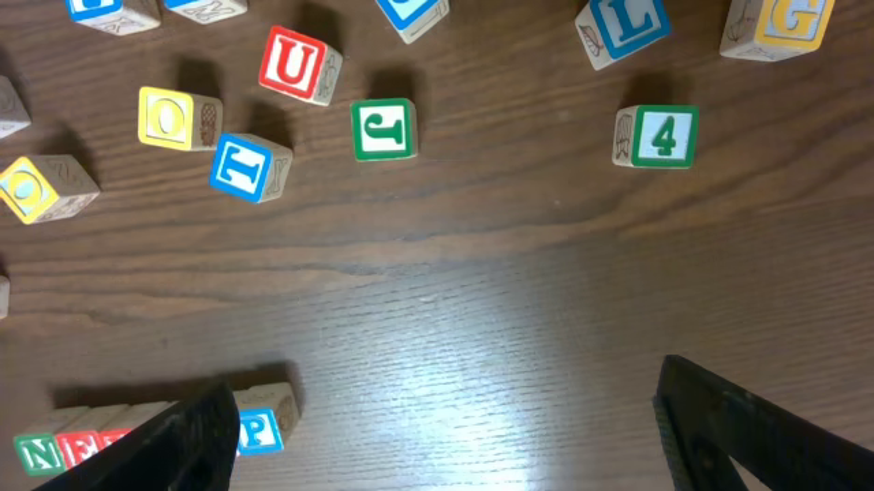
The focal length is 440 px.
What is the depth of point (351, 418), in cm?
29.9
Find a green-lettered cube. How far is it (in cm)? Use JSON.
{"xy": [384, 116], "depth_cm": 22.5}
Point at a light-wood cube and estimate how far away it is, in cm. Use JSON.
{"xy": [774, 27], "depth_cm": 20.3}
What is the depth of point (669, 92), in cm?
24.0
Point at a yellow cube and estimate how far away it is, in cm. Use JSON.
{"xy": [180, 116], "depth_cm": 23.3}
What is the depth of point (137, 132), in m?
0.268
